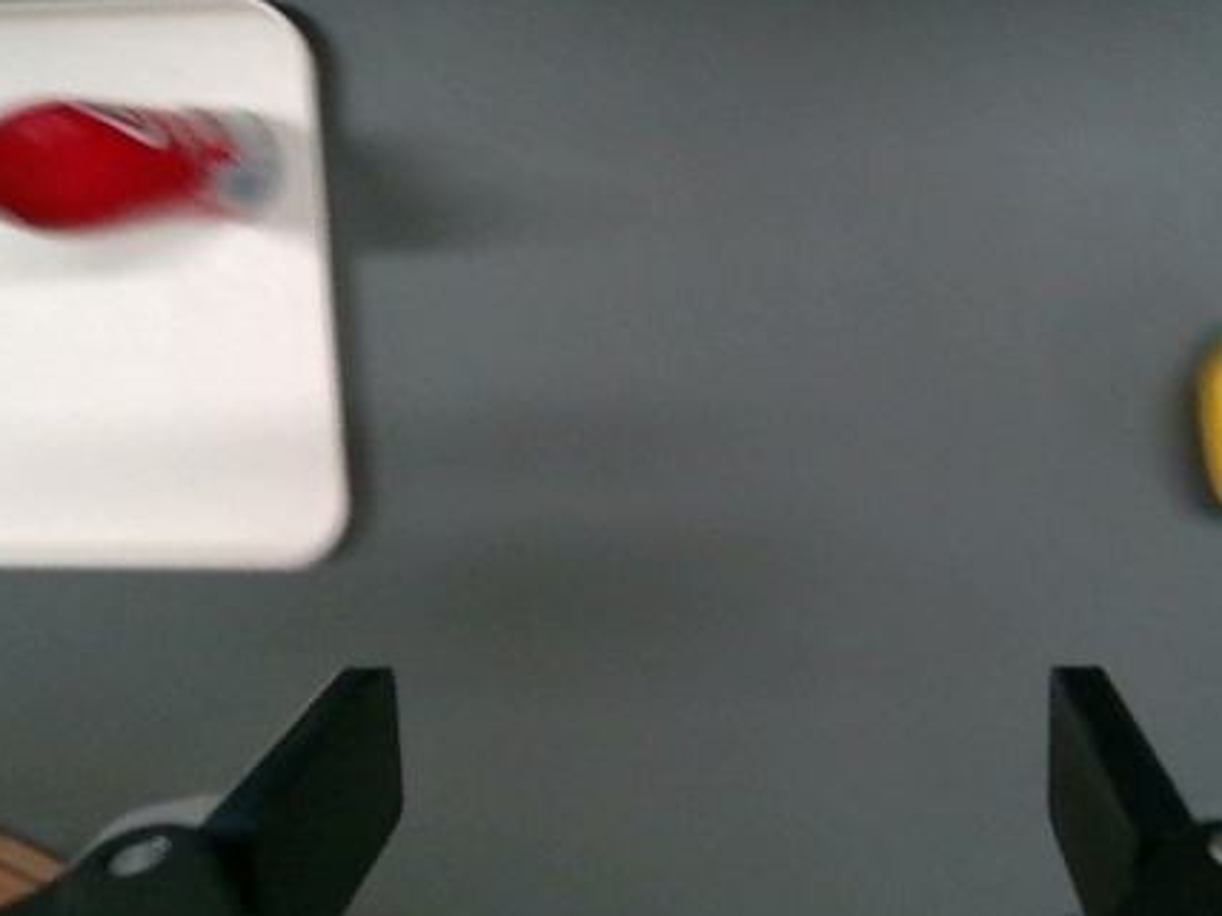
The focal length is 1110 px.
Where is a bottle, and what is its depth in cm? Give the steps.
Pixel: (64, 164)
Endpoints: (65, 101), (65, 227)
Size in pixels = 227 - 101 = 126 px
Actual size: about 4.5 cm
Depth = focal length * actual size / size in pixels = 1110 * 4.5 / 126 = 39.6 cm
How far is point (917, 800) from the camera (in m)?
0.524
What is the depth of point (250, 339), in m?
0.507
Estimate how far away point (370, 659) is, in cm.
52.7
